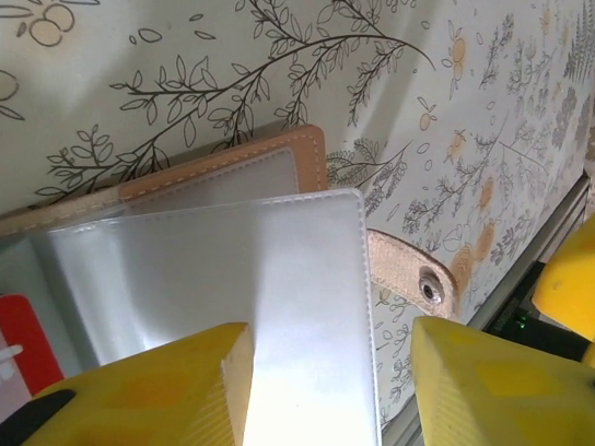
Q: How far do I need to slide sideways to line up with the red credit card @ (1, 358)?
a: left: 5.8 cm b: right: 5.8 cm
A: a
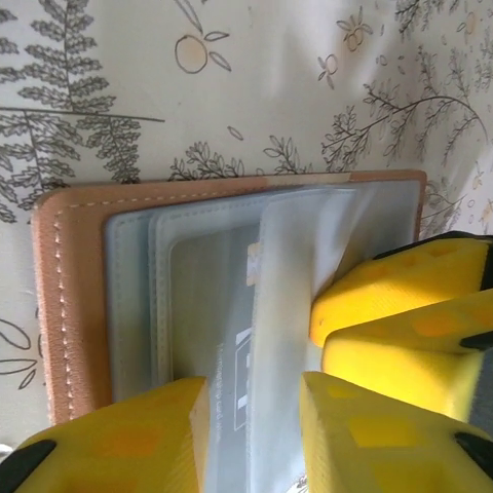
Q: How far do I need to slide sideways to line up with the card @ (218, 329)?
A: left: 0.9 cm
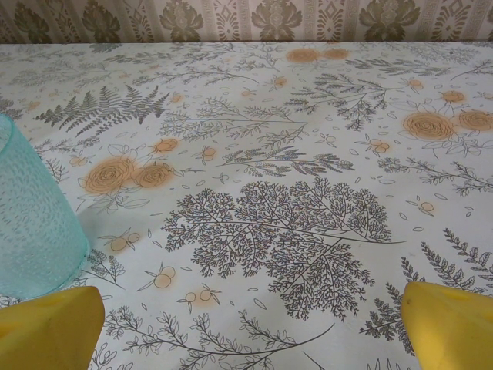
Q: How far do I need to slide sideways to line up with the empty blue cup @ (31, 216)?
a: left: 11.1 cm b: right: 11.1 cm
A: a
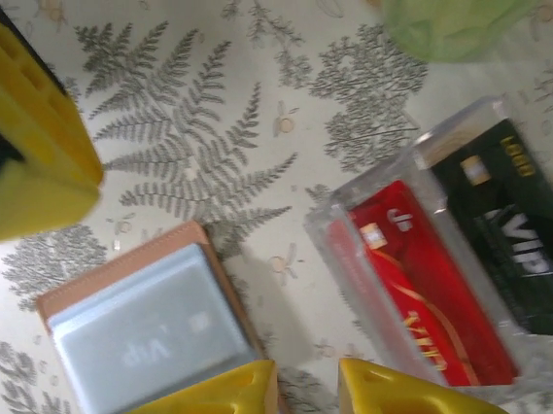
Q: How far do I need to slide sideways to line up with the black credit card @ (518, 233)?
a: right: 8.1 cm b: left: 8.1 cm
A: a
